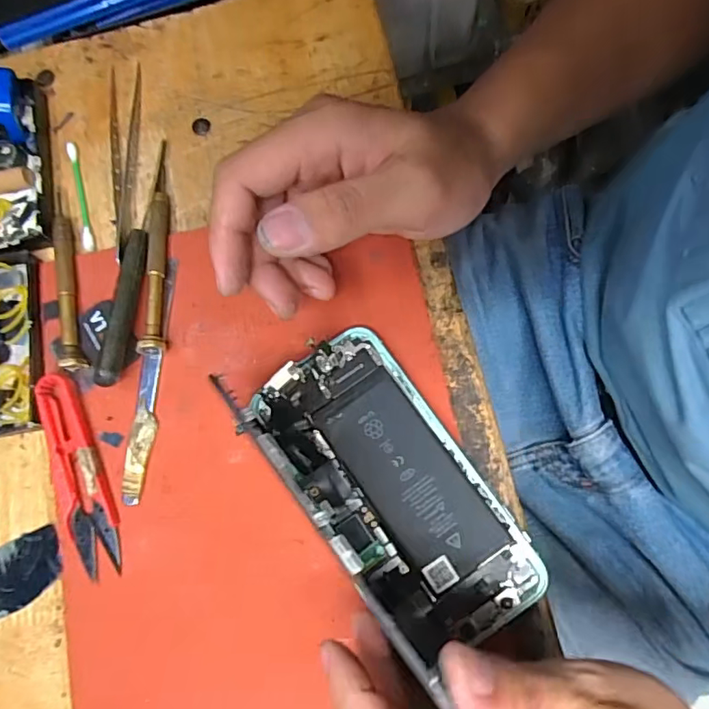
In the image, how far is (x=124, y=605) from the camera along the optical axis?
25.4 centimetres

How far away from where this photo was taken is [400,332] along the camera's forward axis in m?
0.272

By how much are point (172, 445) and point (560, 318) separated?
11.77 inches

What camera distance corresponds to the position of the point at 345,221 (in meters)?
0.199

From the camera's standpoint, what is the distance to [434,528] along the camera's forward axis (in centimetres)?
24.6

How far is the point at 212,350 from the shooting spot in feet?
0.916

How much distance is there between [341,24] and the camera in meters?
0.319

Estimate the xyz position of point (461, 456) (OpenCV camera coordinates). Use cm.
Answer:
(5.1, 4.9, 25.4)

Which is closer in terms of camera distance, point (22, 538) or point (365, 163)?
point (365, 163)

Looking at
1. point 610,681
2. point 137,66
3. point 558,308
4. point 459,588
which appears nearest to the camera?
point 610,681

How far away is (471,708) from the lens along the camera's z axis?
0.159 metres

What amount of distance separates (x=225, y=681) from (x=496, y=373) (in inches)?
11.78

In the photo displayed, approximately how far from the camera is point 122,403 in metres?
0.276

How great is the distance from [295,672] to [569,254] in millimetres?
348

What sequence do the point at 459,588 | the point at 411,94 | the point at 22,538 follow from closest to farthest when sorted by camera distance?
1. the point at 459,588
2. the point at 22,538
3. the point at 411,94

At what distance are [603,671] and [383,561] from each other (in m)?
0.095

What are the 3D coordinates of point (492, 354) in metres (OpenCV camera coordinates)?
(0.115, 0.000, 0.445)

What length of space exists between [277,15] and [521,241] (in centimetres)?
24.8

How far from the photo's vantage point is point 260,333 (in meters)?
0.279

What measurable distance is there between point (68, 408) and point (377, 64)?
255 mm

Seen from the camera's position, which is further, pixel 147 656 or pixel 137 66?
pixel 137 66

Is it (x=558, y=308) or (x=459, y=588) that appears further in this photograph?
(x=558, y=308)

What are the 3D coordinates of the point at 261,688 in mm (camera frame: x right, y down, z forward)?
(-42, 151, 242)
